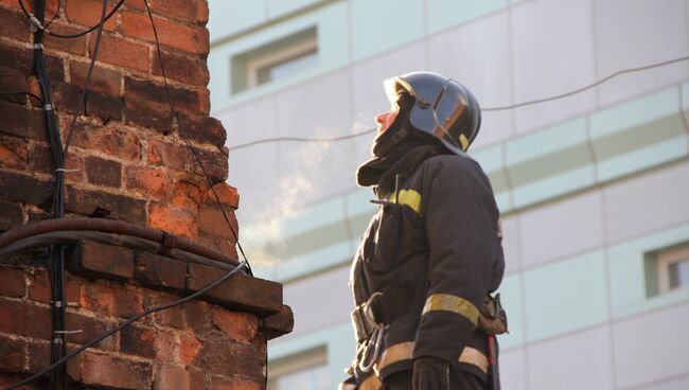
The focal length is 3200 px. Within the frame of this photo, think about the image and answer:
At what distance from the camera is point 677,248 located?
109ft

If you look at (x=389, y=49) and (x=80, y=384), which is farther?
(x=389, y=49)

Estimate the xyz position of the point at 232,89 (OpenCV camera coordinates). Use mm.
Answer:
(-1425, -1344, 40754)

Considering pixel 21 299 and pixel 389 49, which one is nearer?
pixel 21 299

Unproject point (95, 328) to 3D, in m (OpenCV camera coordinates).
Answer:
(-0.72, 0.38, 9.24)

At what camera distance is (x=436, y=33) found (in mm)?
36946

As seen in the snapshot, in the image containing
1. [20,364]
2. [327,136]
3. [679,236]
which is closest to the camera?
[20,364]

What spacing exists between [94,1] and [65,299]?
1.17 m

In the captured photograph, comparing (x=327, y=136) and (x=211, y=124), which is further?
(x=327, y=136)

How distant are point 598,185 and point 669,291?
1.99m

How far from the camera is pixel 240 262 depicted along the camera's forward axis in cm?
980

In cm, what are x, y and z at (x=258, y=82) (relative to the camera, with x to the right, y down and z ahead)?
(-110, -144, 4086)

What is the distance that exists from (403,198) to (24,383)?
312 centimetres

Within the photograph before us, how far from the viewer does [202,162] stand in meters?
9.99

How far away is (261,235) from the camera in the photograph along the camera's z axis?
3910 centimetres

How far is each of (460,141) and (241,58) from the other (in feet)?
92.1

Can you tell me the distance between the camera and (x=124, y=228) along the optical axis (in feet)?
30.8

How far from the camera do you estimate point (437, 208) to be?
11.6m

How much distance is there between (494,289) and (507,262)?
23.1 metres

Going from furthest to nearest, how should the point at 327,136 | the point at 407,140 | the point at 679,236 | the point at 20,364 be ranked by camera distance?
the point at 327,136 > the point at 679,236 > the point at 407,140 > the point at 20,364

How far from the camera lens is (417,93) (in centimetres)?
1239

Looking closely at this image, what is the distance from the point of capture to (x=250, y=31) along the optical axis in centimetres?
3965

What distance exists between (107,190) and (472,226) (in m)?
2.24
